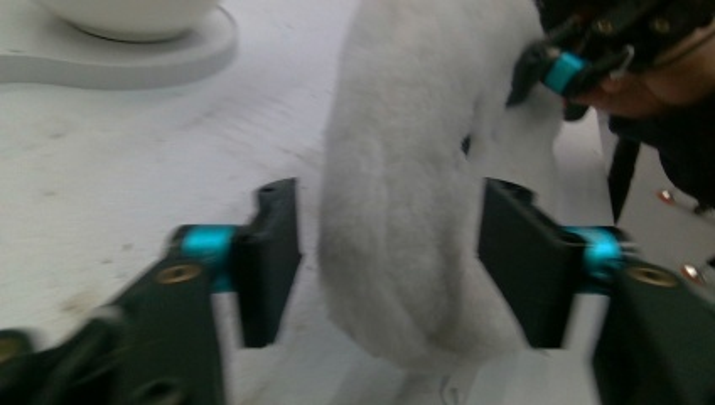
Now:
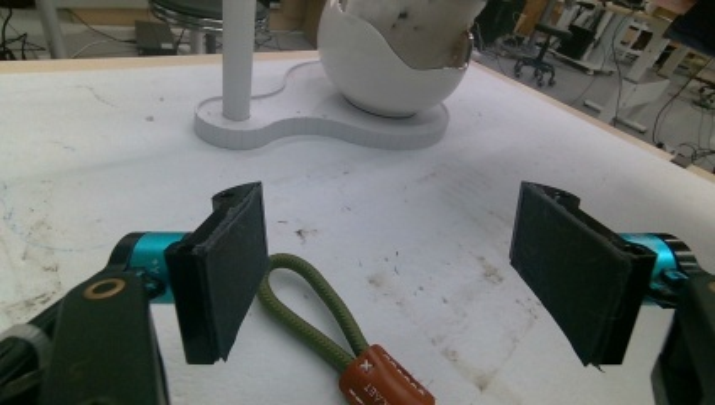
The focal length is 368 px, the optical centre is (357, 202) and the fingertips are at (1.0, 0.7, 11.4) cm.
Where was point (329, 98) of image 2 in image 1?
[40, 24]
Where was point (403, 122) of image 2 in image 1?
[169, 46]
